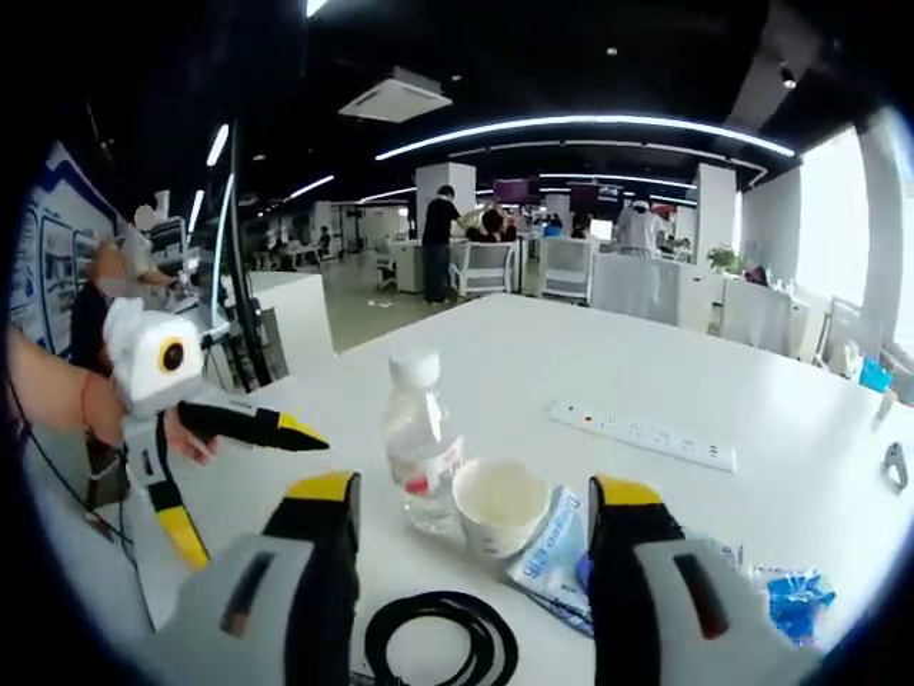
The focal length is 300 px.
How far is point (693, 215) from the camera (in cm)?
396.3
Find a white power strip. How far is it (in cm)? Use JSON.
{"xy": [659, 439], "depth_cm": 33.8}
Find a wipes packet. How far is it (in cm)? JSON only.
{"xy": [544, 570], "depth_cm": 19.0}
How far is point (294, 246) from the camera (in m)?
4.641
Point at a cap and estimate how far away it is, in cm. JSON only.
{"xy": [417, 368], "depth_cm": 18.4}
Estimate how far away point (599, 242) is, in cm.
242.2
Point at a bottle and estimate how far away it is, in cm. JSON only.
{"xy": [423, 442], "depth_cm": 19.2}
